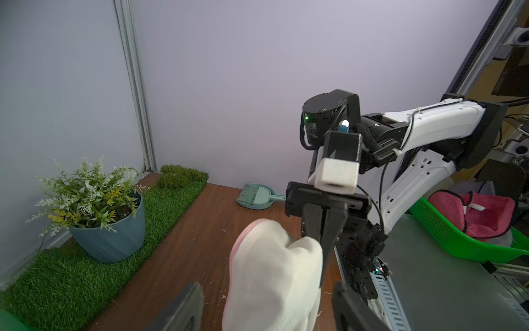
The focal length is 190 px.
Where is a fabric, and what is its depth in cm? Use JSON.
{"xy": [272, 301], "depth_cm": 12.7}
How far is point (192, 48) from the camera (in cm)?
53.8
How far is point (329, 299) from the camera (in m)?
0.436
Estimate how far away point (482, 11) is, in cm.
46.1
